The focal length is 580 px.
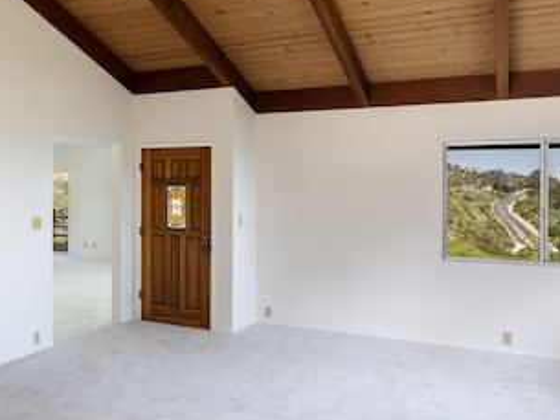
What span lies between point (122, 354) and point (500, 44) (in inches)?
169

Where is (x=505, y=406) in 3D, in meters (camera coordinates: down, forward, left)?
(1.40, 4.64, -1.60)

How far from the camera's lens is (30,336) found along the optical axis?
207 inches

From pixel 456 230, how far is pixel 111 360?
3621mm

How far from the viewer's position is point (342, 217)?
6.48 meters

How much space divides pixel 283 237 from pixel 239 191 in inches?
30.6

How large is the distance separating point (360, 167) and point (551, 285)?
206 centimetres

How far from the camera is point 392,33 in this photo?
5.29m

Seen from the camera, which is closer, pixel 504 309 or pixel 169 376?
pixel 169 376

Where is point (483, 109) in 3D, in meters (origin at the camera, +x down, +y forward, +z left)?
(-1.01, 5.94, -1.96)

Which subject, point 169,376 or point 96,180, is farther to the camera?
point 96,180

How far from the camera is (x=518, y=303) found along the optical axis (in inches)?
235

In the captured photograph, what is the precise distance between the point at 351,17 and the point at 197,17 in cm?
142

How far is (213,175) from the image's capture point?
632 cm

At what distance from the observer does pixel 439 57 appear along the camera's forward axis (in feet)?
18.5

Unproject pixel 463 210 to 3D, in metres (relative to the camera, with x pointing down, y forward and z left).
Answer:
(-0.03, 6.20, -1.81)

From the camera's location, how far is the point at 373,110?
20.6 ft

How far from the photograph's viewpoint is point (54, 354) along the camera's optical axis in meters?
5.30

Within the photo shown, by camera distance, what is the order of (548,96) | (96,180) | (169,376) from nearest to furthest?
(169,376) < (548,96) < (96,180)

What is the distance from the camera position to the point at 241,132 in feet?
21.0

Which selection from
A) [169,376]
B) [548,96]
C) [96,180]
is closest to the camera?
[169,376]

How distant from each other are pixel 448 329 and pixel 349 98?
254 centimetres
